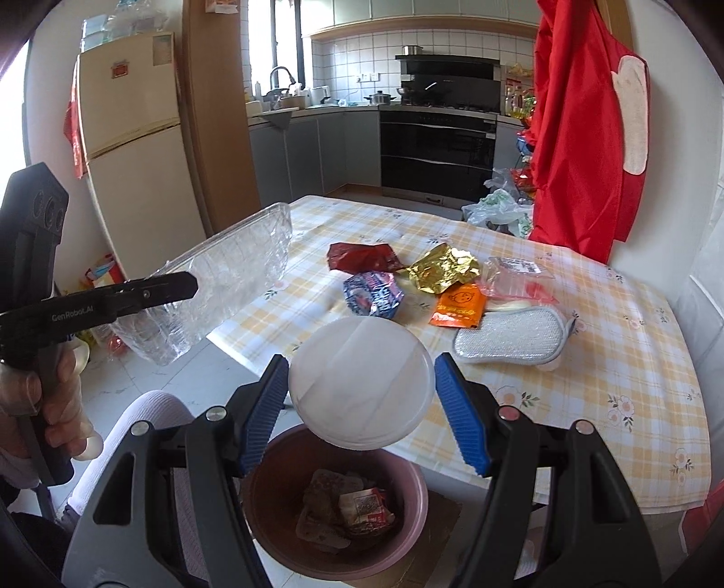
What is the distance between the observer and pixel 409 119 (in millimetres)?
1765

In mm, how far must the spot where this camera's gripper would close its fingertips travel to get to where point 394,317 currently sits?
295

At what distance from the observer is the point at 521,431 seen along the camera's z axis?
0.063 metres

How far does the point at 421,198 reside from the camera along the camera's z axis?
2110 millimetres

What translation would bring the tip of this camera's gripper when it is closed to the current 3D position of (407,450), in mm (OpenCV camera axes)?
(46, 135, 130)

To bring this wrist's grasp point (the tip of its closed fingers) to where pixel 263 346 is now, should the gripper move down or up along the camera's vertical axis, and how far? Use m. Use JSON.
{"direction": "down", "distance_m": 0.045}

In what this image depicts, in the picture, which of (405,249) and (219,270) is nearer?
(219,270)

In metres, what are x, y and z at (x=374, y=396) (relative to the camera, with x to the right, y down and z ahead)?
(0.005, 0.044, 0.108)

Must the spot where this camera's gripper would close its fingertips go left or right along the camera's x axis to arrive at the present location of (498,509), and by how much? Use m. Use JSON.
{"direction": "right", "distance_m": 0.028}

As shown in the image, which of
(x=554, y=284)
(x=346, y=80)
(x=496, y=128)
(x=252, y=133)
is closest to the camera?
(x=554, y=284)

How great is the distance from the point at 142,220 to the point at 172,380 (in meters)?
0.683

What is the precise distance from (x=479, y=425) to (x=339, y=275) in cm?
45.1

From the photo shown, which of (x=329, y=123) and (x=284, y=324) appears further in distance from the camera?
(x=329, y=123)

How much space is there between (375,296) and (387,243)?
20.9cm

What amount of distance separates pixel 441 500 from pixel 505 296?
488 mm

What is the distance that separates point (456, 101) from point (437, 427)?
2.429m

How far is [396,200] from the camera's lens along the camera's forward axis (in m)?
2.150

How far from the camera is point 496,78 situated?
157.7 centimetres

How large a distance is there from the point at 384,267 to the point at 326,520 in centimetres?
47.9

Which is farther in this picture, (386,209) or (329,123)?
(329,123)

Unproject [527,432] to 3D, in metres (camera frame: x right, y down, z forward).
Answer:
(0.048, 0.041, 0.062)

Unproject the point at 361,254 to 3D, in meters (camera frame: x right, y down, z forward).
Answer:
(-0.002, -0.061, 0.488)

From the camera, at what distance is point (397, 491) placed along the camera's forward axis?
394 millimetres

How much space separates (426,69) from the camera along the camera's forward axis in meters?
1.794

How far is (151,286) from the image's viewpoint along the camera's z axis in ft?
0.442

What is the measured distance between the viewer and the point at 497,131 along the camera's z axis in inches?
59.30

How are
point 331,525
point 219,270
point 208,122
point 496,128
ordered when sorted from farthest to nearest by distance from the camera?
point 496,128
point 208,122
point 331,525
point 219,270
